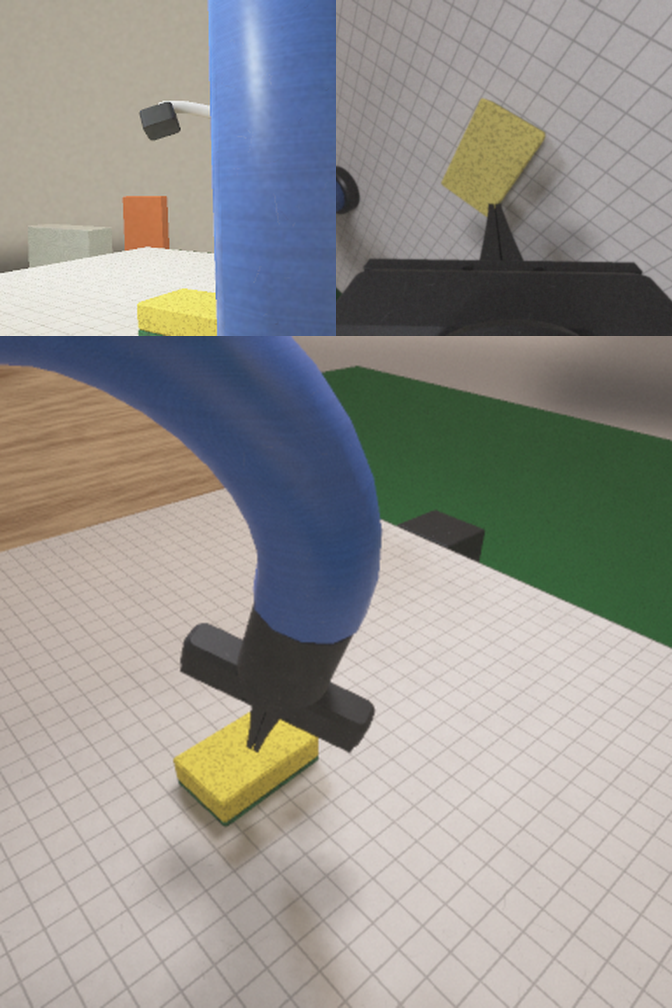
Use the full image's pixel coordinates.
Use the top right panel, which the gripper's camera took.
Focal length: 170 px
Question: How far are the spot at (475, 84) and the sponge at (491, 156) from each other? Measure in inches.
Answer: 3.4 inches

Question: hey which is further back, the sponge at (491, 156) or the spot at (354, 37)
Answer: the spot at (354, 37)

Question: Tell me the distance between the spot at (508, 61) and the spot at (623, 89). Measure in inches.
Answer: 4.2 inches

